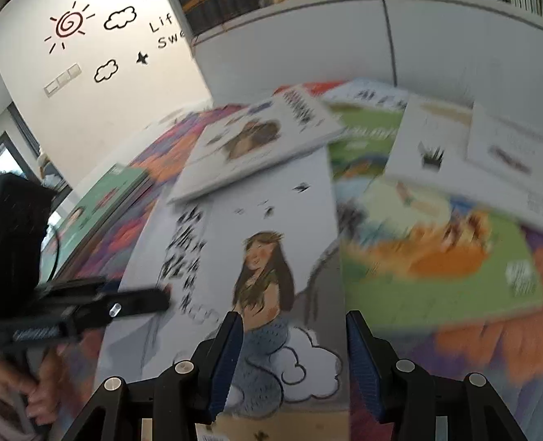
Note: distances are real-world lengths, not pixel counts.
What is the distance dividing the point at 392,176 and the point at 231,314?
0.139 m

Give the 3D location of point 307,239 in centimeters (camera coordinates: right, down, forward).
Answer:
(2.1, 1.1, 14.7)

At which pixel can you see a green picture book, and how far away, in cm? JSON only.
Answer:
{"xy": [442, 266], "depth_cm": 11.8}

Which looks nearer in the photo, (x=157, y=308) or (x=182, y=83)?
(x=157, y=308)

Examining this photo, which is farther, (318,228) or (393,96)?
(393,96)

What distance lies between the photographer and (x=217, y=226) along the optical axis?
0.192 metres

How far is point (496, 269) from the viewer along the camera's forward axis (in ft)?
0.339

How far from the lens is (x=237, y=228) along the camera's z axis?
0.181 metres

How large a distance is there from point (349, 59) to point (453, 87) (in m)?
0.176

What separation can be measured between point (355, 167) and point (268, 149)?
0.078m

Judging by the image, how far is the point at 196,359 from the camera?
0.258 ft

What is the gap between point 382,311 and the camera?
11.3cm

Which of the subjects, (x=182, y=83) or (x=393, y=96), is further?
(x=182, y=83)

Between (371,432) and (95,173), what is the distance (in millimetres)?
802

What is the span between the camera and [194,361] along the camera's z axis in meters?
0.078

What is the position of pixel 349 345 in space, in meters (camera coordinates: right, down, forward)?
(0.035, 0.055, 0.099)

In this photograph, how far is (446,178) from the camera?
0.486 feet

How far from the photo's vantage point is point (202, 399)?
0.201ft
